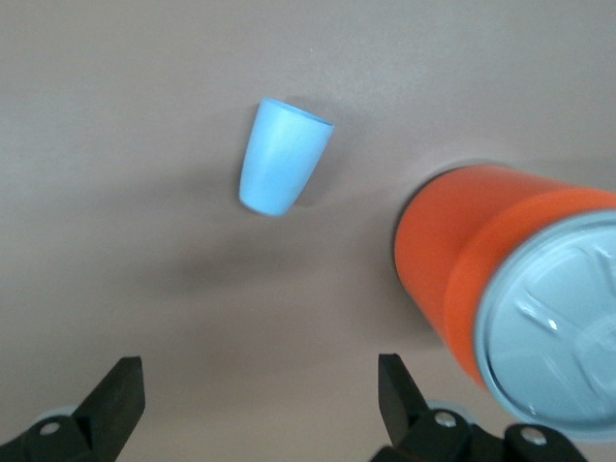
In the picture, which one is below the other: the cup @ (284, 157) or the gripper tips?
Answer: the gripper tips
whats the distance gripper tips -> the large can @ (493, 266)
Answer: 182mm
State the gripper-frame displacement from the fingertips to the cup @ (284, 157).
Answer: 10mm right / 89mm up / 228mm forward
